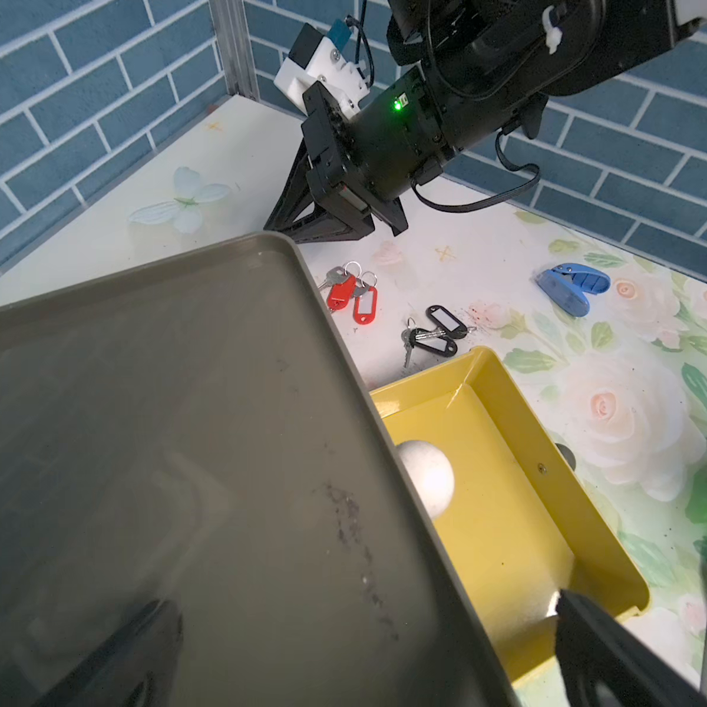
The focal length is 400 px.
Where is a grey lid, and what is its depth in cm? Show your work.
Pixel: (125, 443)
Edge pixels: (164, 261), (164, 660)
Size in the image = 660 - 261 = 399 px
Actual size ≈ 11.8 cm
Distance = focal length × actual size / size in the image = 400 × 11.8 / 399 = 11.8 cm
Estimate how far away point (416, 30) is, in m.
0.223
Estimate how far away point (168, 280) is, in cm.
14.7
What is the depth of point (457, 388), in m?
0.363
